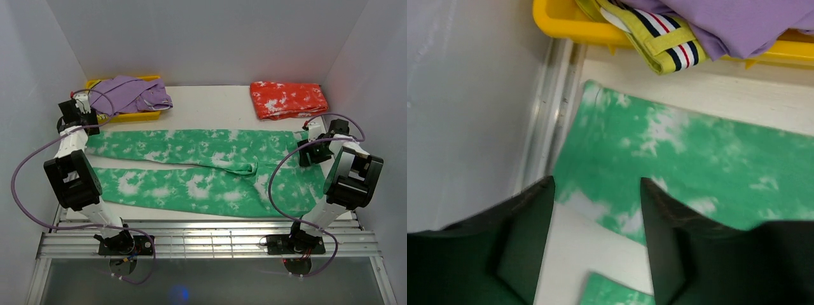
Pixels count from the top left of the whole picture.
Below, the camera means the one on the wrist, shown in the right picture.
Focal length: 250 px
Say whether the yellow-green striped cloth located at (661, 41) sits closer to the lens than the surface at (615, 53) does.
Yes.

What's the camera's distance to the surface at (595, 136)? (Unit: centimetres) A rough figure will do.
26

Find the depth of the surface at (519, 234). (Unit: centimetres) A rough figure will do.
9

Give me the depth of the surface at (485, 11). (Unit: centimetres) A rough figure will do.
18

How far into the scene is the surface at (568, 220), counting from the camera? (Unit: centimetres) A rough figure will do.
27

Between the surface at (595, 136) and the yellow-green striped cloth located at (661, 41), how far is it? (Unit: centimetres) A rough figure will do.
12

